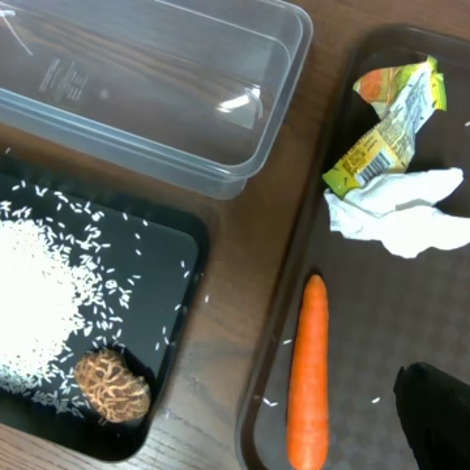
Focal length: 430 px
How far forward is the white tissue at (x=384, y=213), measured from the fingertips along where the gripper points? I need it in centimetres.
23.0 cm along the approach axis.
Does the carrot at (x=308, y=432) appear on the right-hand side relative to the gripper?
yes
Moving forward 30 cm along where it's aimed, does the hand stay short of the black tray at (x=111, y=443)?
no
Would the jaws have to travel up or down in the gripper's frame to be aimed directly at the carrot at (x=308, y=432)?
It's down.
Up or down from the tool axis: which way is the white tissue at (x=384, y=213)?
It's down in the gripper's frame.
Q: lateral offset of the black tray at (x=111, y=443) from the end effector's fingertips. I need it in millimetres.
Around 67 mm to the left.
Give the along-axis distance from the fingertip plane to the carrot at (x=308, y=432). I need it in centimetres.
13.6 cm.
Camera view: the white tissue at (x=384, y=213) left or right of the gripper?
The answer is right.
